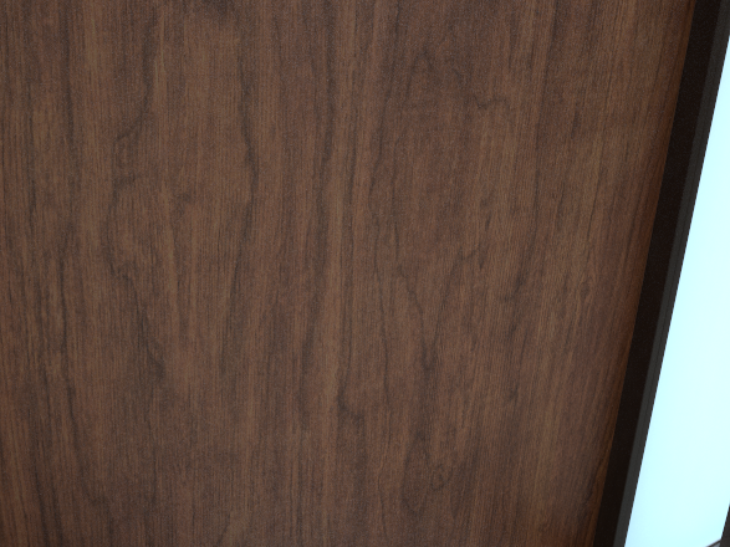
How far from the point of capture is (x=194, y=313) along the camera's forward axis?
4.31 ft

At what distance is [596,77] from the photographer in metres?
1.57

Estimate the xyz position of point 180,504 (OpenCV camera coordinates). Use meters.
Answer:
(-0.24, 0.30, 1.42)

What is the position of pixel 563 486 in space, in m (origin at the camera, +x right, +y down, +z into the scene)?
(0.35, 0.38, 1.95)

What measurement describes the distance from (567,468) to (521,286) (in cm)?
44

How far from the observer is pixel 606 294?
179 centimetres

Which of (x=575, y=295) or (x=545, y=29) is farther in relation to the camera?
(x=575, y=295)

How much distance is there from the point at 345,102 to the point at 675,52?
0.61m

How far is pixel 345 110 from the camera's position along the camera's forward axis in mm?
1324

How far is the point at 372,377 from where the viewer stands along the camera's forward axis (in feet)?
5.05

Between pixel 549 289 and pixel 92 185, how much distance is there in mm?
788

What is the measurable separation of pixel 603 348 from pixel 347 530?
0.54m

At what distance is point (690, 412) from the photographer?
6.03 ft

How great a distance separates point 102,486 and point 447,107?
25.1 inches

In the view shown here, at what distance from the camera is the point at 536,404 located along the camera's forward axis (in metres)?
1.80

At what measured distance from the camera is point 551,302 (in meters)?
1.71

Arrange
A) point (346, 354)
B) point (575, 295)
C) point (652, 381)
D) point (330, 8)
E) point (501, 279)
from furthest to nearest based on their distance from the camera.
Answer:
point (652, 381) → point (575, 295) → point (501, 279) → point (346, 354) → point (330, 8)

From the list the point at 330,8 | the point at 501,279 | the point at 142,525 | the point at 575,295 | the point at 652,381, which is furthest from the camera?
the point at 652,381

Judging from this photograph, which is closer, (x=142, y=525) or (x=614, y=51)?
(x=142, y=525)

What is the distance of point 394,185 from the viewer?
4.66ft

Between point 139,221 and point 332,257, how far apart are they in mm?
282

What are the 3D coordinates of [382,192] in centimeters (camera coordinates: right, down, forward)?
(2, -10, 141)

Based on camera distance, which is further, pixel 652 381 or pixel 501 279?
pixel 652 381
